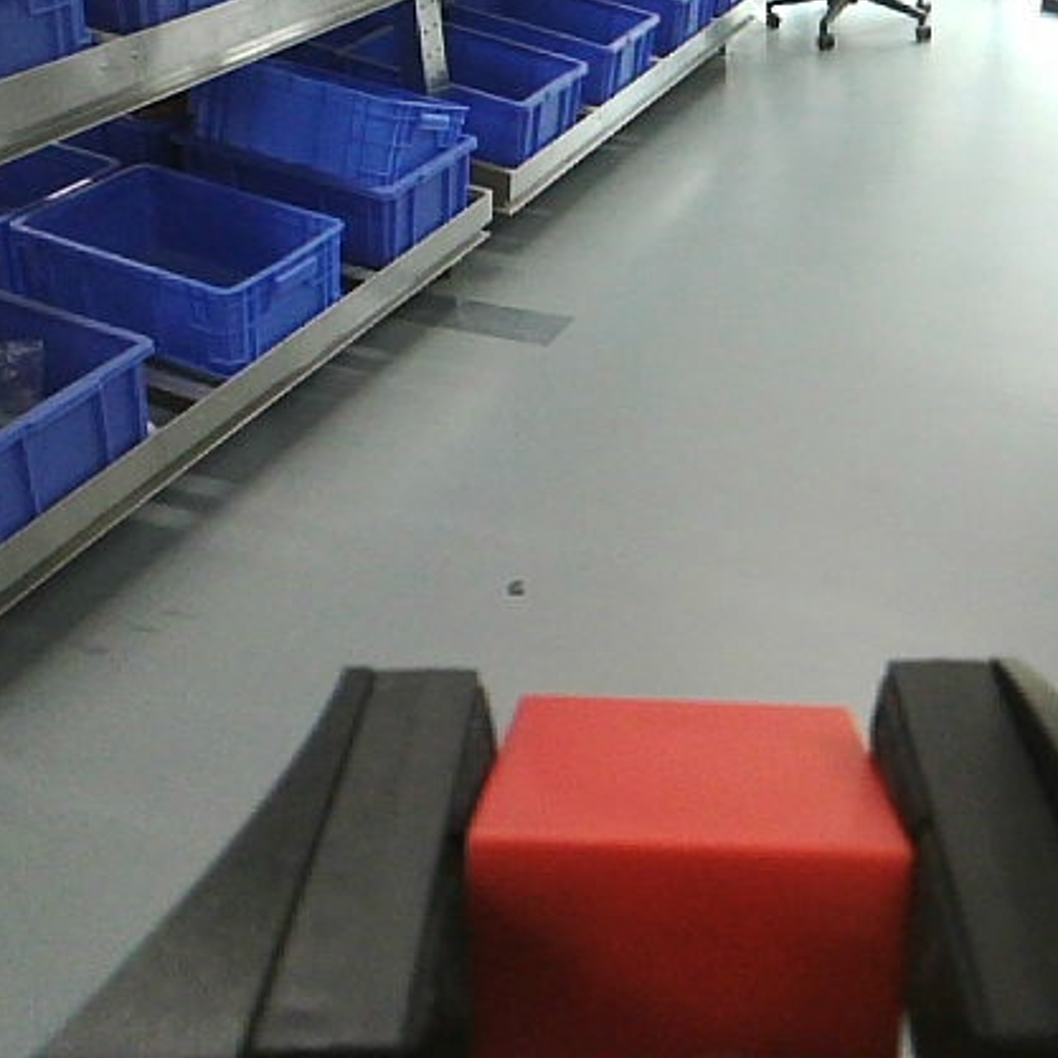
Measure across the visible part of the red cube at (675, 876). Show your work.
True span ≈ 3.4 cm
Opposite edges: (465, 876), (912, 876)
Span in the image = 912 − 465 = 447 px
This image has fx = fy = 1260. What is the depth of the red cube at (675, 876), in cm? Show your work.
Distance from the camera = focal length × true span ÷ span in the image = 1260 × 3.4 ÷ 447 = 9.6 cm
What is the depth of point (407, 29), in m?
2.520
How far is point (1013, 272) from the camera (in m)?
2.675
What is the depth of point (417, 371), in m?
2.409
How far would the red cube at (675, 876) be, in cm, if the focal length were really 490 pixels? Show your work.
Distance from the camera = focal length × true span ÷ span in the image = 490 × 3.4 ÷ 447 = 3.7 cm
